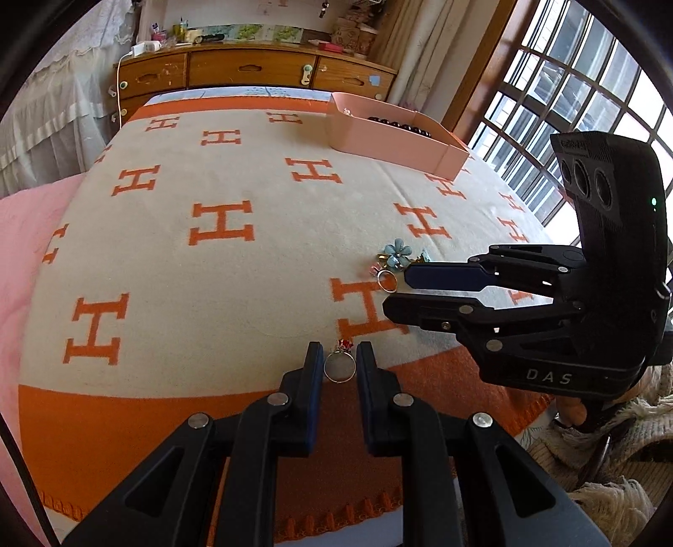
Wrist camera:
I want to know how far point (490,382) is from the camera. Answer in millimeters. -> 90 mm
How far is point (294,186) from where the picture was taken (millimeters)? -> 212 mm
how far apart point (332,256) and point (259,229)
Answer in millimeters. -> 55 mm
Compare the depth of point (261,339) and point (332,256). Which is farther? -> point (332,256)
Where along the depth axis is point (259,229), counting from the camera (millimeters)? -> 174 mm
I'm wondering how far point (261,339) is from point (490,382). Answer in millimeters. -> 113 mm
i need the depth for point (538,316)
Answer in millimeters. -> 89 mm
